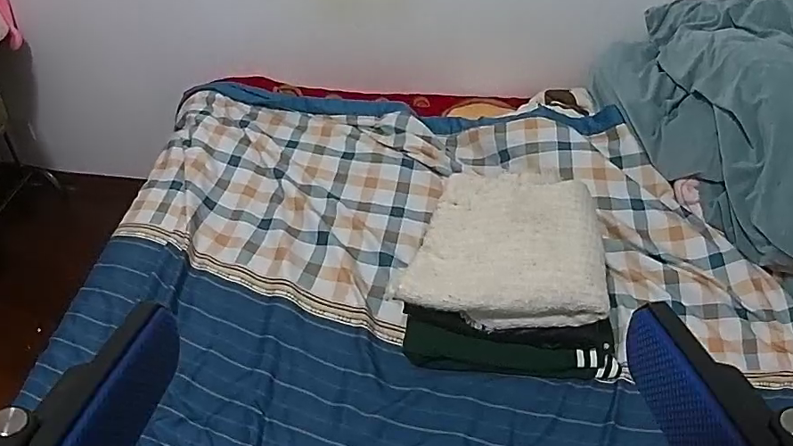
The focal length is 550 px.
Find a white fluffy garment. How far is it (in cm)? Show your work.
Position in the image: (510, 253)
Opposite edges: (419, 247), (603, 255)
Span in the image = √((603 − 419)² + (255 − 247)²) = 184 px
Actual span ≈ 33.3 cm
Distance from the camera = focal length × actual span / span in the image = 550 × 33.3 / 184 = 99.5 cm
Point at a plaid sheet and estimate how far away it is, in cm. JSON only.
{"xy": [307, 201], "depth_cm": 136.4}
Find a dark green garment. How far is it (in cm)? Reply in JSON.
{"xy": [446, 342], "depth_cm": 96.5}
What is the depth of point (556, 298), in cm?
85.8
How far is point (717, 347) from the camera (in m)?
0.927
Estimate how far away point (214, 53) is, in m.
1.763
